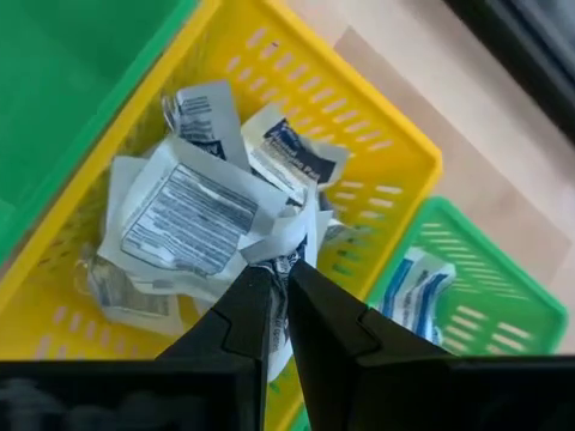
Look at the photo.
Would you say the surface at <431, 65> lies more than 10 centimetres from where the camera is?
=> Yes.
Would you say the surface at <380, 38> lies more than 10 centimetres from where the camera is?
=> Yes.
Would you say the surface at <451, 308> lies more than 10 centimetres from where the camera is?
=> Yes.
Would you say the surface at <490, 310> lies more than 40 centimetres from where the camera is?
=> No.
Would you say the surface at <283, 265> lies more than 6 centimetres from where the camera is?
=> Yes.
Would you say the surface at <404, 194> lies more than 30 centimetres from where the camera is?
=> No.
